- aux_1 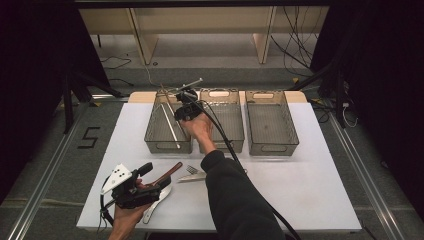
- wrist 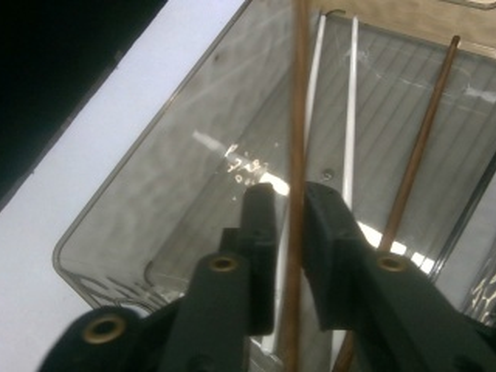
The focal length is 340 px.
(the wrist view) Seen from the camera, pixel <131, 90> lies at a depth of 31.4 cm.
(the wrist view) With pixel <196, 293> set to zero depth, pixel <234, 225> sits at 16.7 cm.
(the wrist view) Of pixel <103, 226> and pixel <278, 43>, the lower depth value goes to pixel <103, 226>.
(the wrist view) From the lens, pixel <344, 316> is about 7.4 cm away.
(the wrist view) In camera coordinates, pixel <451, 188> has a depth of 19.4 cm.
